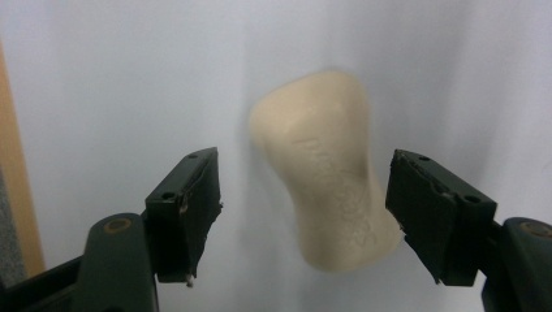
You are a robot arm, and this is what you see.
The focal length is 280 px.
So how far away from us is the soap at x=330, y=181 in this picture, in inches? 4.4 in
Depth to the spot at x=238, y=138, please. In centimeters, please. 14.3 cm
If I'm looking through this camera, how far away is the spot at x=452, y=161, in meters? 0.149 m
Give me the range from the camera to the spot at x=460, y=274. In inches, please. 2.8 in
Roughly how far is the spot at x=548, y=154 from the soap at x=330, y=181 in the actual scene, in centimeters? 12.8 cm
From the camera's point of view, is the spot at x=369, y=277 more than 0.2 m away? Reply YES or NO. NO
